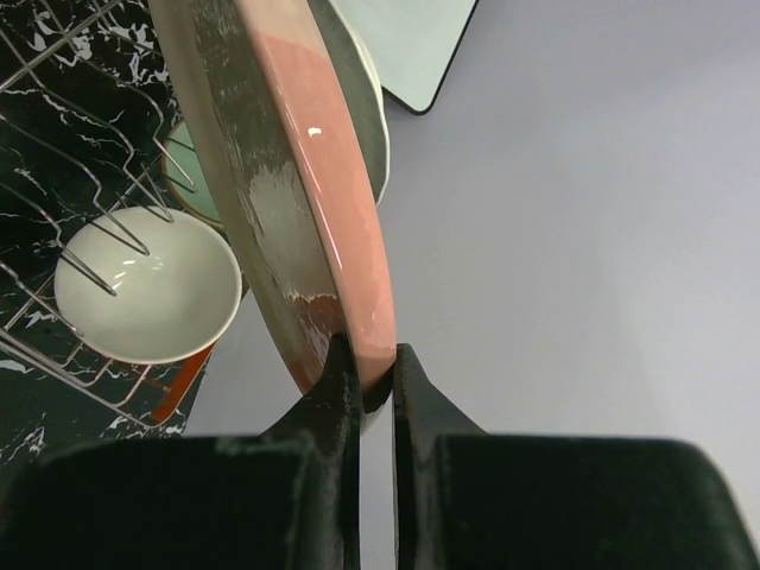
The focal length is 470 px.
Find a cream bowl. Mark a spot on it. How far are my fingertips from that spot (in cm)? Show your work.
Where the fingertips would meet: at (379, 350), depth ≈ 14.9 cm
Cream bowl: at (175, 303), depth ≈ 35.1 cm
Forward = object depth - fingertip depth = 35.1 - 14.9 = 20.2 cm
Right of the fingertips ≈ -15.7 cm
Down from the fingertips ≈ -0.9 cm
Total distance = sqrt(forward^2 + right^2 + down^2) = sqrt(20.2^2 + (-15.7)^2 + (-0.9)^2) = 25.6 cm
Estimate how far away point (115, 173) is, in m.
0.365
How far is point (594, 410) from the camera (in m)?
0.515
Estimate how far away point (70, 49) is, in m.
0.299
